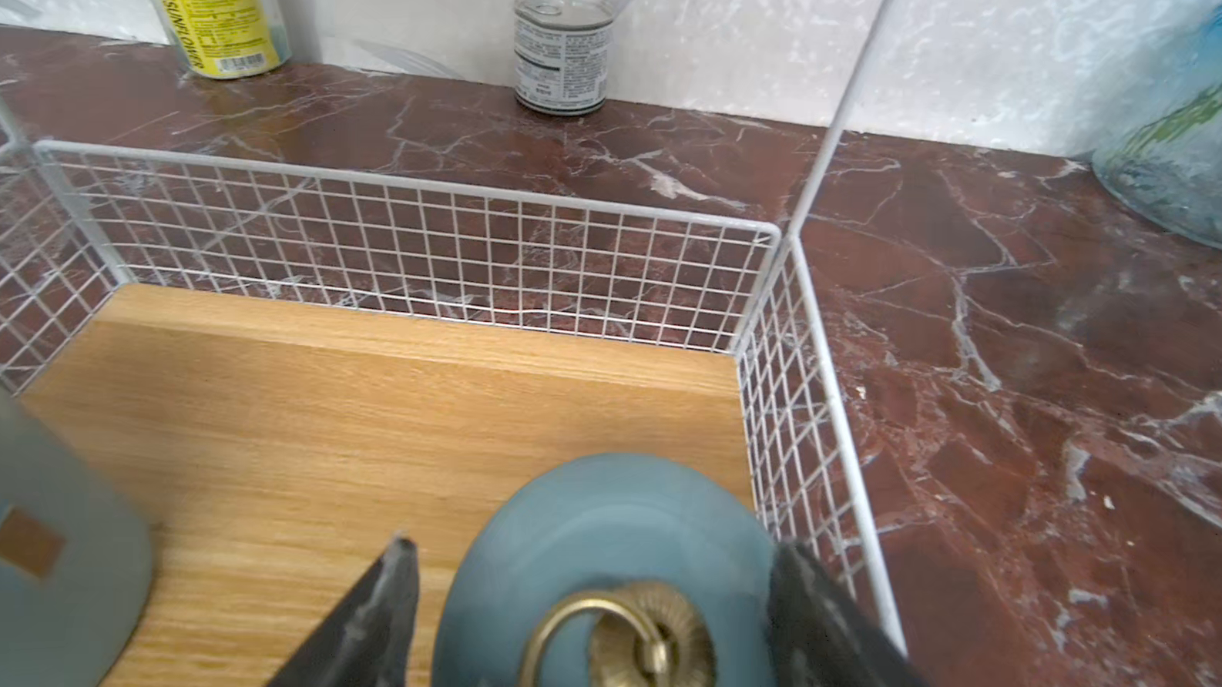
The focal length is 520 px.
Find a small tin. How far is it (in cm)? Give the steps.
Position in the image: (562, 22)
Edge pixels: (515, 53), (609, 53)
Span in the image = 609 - 515 = 94 px
Physical span ≈ 6.9 cm
Distance = focal length * physical span / span in the image = 520 * 6.9 / 94 = 38.2 cm
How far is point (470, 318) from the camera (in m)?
0.260
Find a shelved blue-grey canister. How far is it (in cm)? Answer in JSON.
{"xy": [8, 545], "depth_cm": 12.2}
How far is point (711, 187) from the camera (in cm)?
35.4
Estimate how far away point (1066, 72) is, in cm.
41.5
